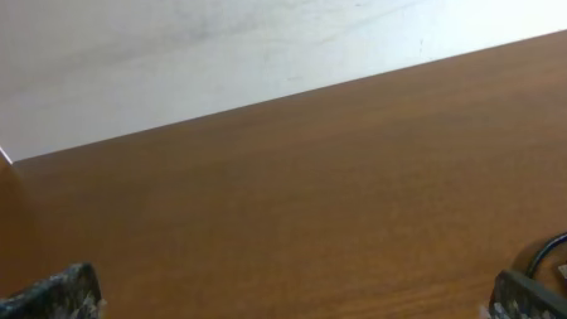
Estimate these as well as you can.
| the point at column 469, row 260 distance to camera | 29 cm |
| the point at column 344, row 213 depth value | 37 cm |
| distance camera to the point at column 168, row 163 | 56 cm |
